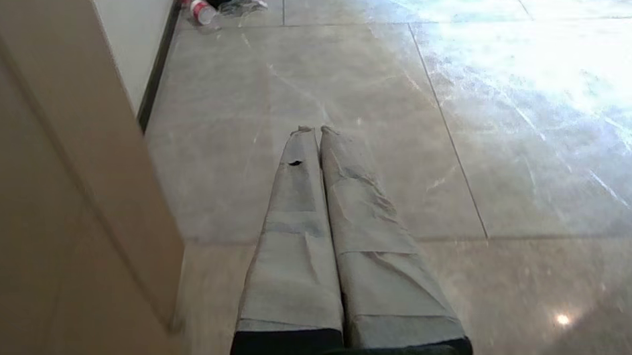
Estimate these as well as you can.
Query: The spot at pixel column 427, row 88 is how far from the spot at pixel column 79, row 112 (m)? Digits only.
Result: 1.02
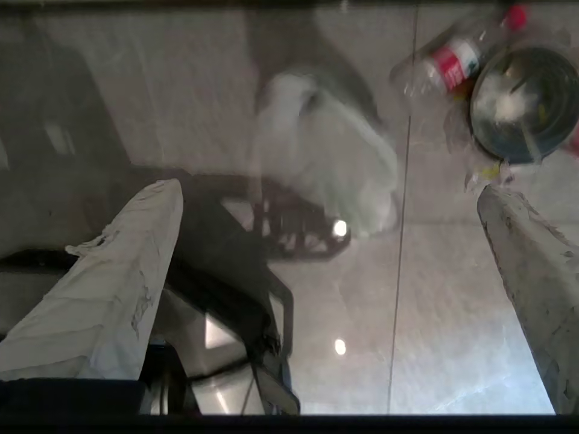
Query: The spot at pixel column 201, row 211 is how far from the grey tiled floor at column 335, row 374 (m)? Digits only.
Result: 0.43
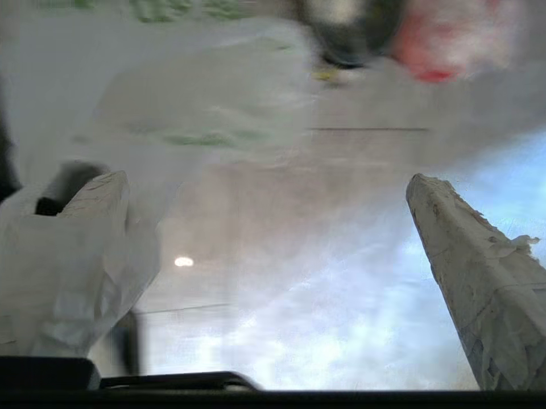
Query: The spot at pixel column 325, row 345 is how far from the spot at pixel column 470, row 41 (m)? Digits only.
Result: 0.75
